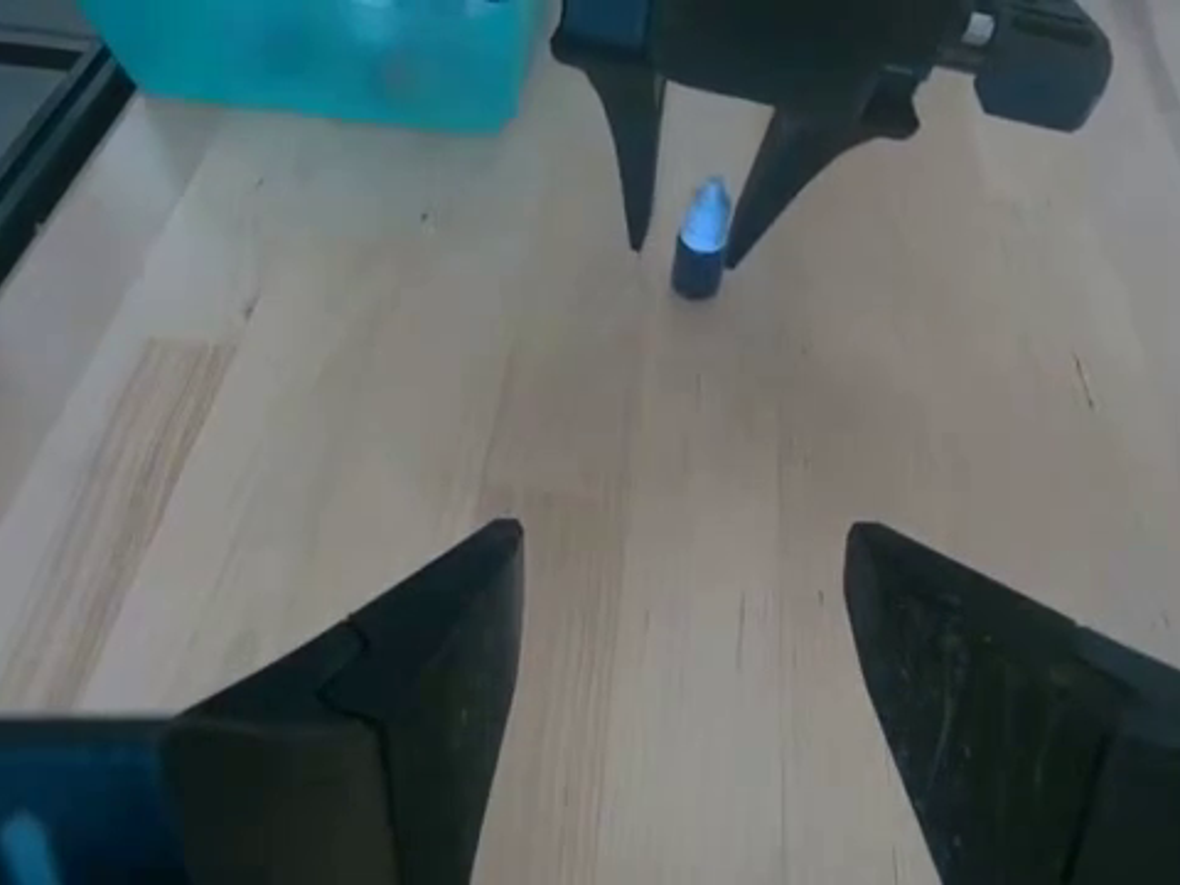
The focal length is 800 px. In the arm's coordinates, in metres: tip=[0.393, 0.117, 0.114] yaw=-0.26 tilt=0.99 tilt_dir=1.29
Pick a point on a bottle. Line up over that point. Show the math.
Bottle: pixel (701, 237)
Where the gripper would land: (637, 783)
Gap right in the picture: about 0.022 m
Gap up in the picture: about 0.173 m
Picture right, in the arm's axes = (cos(yaw), sin(yaw)) = (cos(-0.26), sin(-0.26)) = (0.966, -0.257)
Picture up, in the arm's axes = (-sin(yaw), cos(yaw)) = (0.257, 0.966)
Move = gap right * picture right + gap up * picture up = 0.022 * (0.966, -0.257) + 0.173 * (0.257, 0.966) = (0.066, 0.161) m
New position = tip + move = (0.393, 0.117) + (0.066, 0.161) = (0.459, 0.278) m
Length of the move = sqrt(0.066^2 + 0.161^2) = 0.174 m
Lined up before moving (within 0.02 m)? 0.174 >= 0.02, so no
